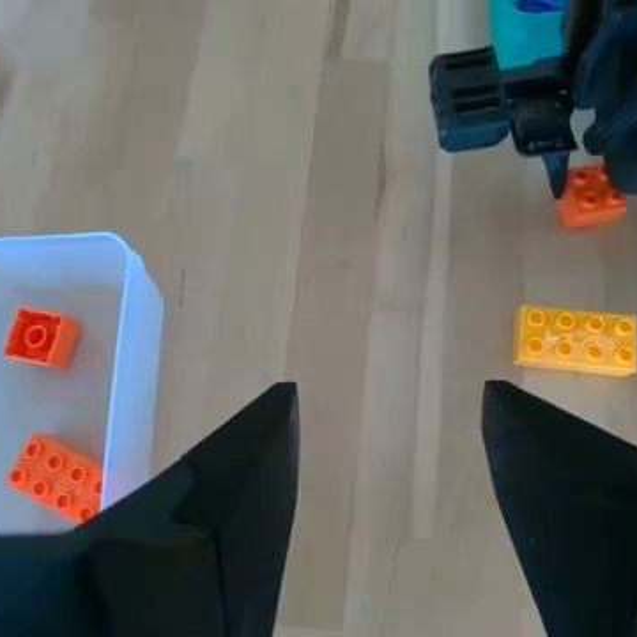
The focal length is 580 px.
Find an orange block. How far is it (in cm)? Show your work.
Pixel: (57, 476)
Edge pixels: (44, 507), (77, 452)
Size in the image = √((77 - 44)² + (507 - 452)²) = 64 px
True size ≈ 3.4 cm
Depth = focal length × true size / size in the image = 580 × 3.4 / 64 = 30.8 cm
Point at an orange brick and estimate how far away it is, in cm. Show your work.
Pixel: (593, 204)
Edge pixels: (586, 168), (595, 226)
Size in the image = √((595 - 586)² + (226 - 168)²) = 59 px
True size ≈ 3.6 cm
Depth = focal length × true size / size in the image = 580 × 3.6 / 59 = 35.4 cm
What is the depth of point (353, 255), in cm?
37.1
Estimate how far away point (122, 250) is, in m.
0.325
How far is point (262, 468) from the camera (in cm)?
7.7
